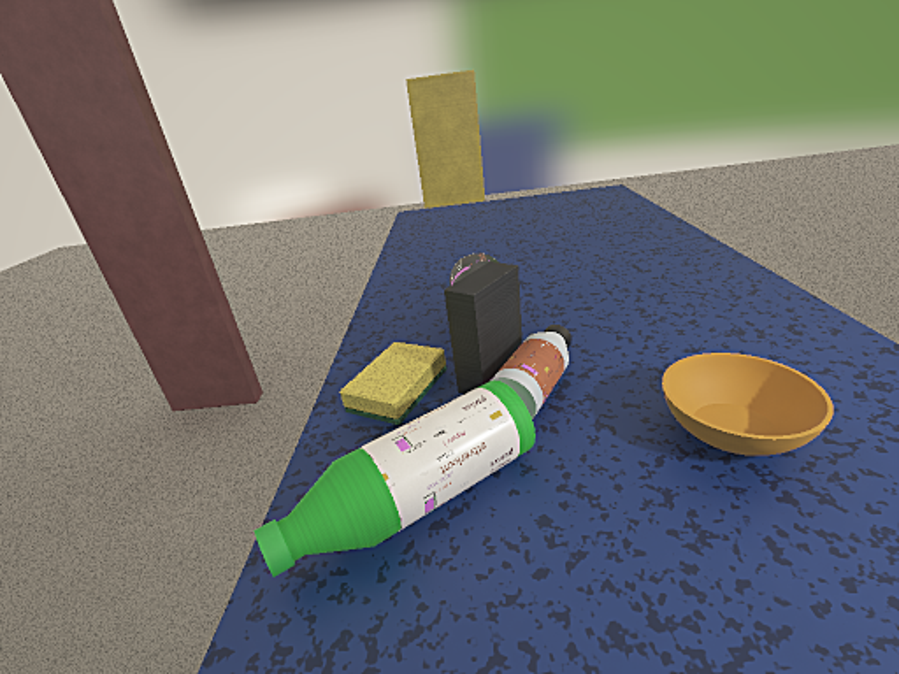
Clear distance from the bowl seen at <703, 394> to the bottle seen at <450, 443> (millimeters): 105
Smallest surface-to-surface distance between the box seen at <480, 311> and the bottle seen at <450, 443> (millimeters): 35
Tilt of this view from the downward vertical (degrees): 62
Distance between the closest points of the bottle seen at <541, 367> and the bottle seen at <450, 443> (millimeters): 13
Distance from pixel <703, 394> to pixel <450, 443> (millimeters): 231
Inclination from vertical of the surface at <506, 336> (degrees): 0
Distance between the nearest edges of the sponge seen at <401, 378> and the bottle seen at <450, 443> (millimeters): 56
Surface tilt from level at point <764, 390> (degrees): 53
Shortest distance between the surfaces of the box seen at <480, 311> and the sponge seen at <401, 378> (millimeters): 30
